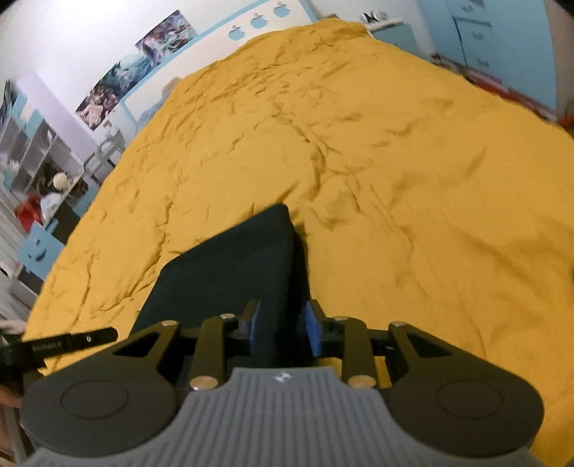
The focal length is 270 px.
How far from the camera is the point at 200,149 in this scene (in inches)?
29.47

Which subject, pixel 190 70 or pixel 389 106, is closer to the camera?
pixel 389 106

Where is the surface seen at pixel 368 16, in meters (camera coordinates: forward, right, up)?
(1.205, 0.542, 1.431)

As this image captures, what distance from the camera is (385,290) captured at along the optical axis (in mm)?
185

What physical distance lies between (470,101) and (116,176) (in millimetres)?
1399

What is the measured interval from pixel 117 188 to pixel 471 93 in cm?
130.5

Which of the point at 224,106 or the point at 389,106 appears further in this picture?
the point at 224,106

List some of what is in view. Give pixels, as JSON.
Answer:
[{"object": "pants", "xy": [229, 265]}]

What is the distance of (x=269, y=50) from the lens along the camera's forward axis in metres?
1.091

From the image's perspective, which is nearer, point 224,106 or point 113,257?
point 113,257

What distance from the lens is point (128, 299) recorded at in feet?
1.347

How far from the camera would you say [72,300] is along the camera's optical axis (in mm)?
597

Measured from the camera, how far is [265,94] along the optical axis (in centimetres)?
78.1

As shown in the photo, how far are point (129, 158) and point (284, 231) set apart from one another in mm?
1332

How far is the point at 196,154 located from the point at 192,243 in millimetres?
432

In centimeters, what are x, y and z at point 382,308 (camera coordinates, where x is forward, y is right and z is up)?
(17.7, 6.9, -4.7)

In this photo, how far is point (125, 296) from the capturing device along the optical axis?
1.414 ft

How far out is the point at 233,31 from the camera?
1400 millimetres
